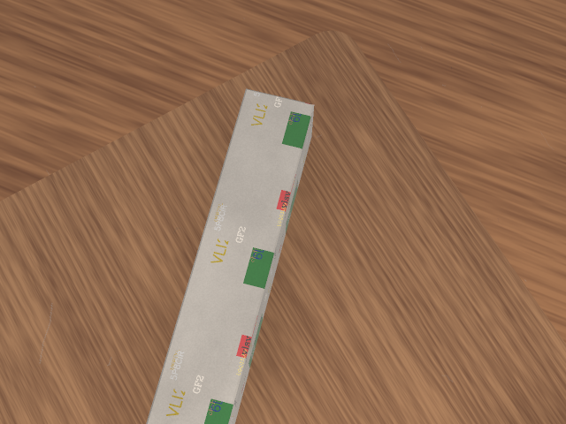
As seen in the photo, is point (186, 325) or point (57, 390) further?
point (57, 390)

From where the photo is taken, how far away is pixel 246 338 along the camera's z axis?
0.437 metres

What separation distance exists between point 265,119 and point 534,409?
214mm

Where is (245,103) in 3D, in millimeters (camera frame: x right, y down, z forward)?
(-21, -59, 477)

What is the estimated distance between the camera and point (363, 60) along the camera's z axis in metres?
0.537

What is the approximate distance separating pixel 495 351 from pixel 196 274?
0.171 metres

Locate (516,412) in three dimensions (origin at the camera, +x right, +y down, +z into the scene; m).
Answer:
(0.126, 0.109, 0.471)

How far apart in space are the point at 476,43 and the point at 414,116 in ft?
0.210

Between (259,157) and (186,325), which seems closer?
(186,325)

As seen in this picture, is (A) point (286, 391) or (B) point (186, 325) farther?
(A) point (286, 391)

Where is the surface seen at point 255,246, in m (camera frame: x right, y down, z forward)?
(-0.014, 0.018, 0.452)

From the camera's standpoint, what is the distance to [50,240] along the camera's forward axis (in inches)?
19.72

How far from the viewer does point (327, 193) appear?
1.674 feet

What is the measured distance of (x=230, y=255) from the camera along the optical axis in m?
0.450

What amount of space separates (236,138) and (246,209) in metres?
0.041

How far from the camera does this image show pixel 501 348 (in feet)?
1.581

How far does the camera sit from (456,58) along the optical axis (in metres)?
0.538

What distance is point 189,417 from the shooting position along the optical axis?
425 millimetres

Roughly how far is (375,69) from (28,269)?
9.38 inches

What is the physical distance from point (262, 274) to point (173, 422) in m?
0.086

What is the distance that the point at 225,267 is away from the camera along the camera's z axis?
448 mm
